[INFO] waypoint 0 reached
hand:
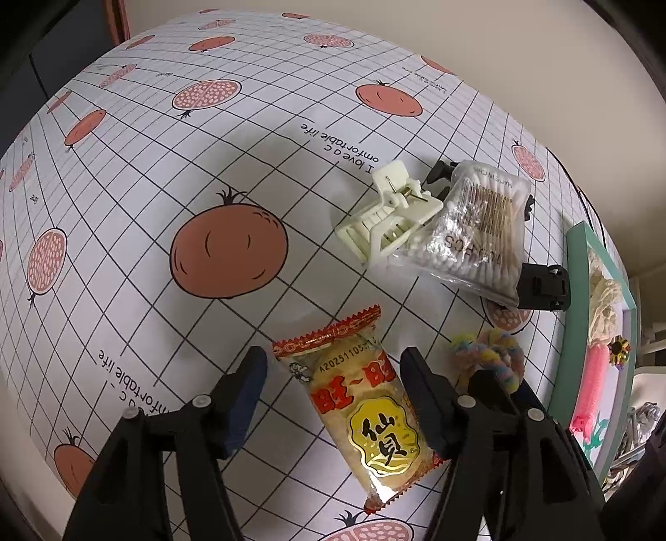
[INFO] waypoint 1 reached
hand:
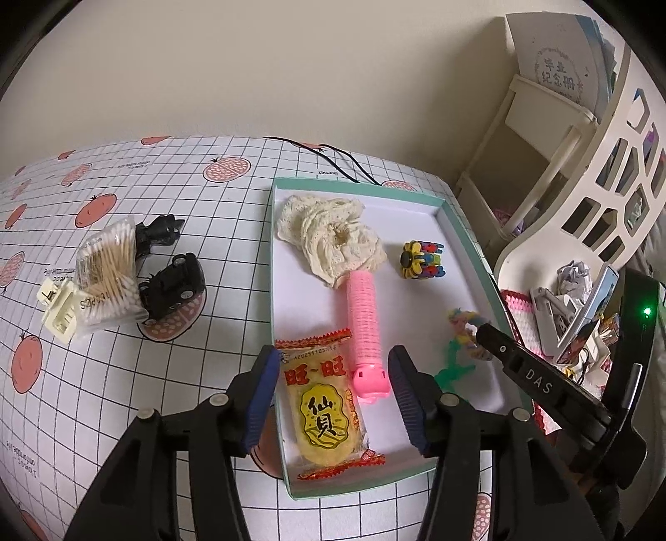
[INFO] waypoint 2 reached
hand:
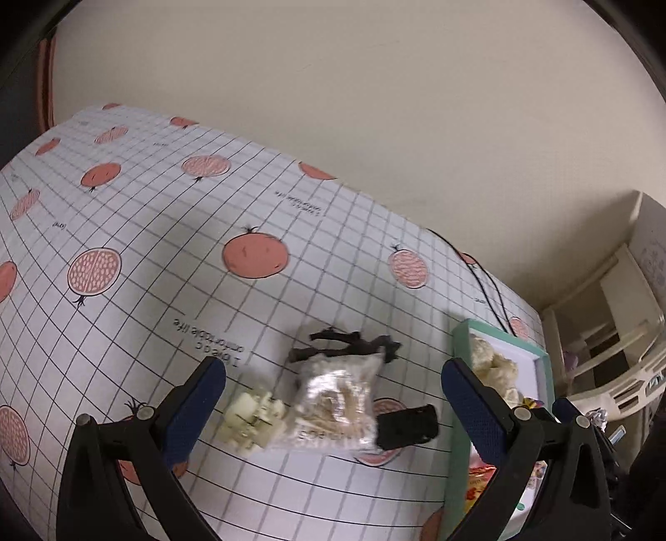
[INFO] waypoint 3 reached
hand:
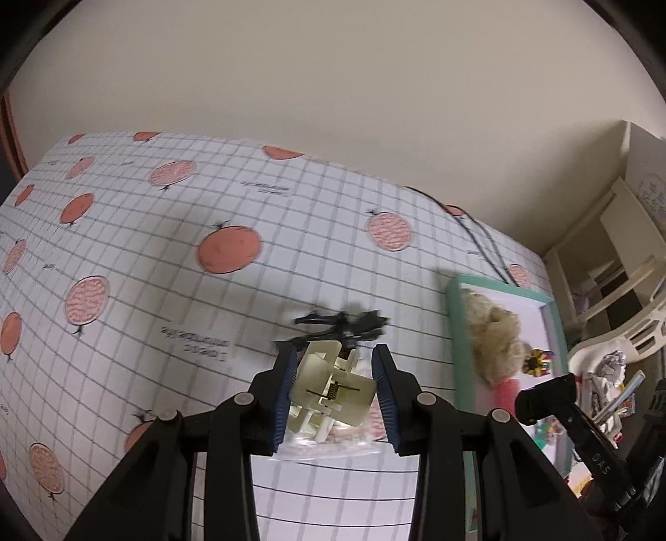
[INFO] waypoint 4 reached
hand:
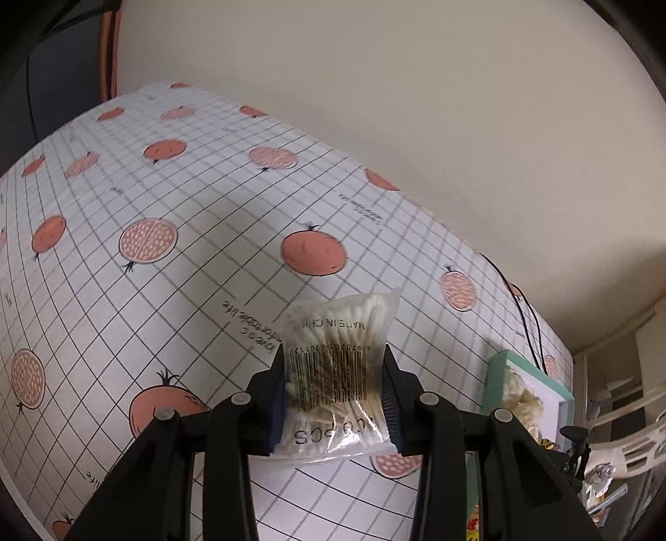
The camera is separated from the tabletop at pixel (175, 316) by 18.6 cm.
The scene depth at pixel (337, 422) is 9.4 cm.
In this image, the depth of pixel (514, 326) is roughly 32.7 cm.
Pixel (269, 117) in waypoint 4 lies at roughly 39.2 cm from the camera.
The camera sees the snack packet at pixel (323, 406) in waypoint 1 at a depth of 14.8 cm.
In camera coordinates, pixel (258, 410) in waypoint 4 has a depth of 7.3 cm.
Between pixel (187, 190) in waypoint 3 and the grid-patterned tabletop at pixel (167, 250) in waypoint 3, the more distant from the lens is pixel (187, 190) in waypoint 3.
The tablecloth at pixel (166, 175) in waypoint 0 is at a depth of 14.7 cm.
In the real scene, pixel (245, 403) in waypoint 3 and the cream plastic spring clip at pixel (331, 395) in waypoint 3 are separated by 4.3 cm, point to point.
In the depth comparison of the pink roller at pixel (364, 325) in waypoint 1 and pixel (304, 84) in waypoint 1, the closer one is the pink roller at pixel (364, 325) in waypoint 1.
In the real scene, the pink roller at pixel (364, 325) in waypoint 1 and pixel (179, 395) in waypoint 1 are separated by 15.2 cm, point to point.
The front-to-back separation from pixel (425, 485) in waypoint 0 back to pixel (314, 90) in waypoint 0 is 7.7 cm.
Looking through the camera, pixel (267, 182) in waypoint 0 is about 15.6 cm away.
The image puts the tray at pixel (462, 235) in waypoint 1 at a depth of 29.4 cm.
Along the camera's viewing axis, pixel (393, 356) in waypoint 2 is 22.8 cm out.
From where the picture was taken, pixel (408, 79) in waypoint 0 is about 23.3 cm away.
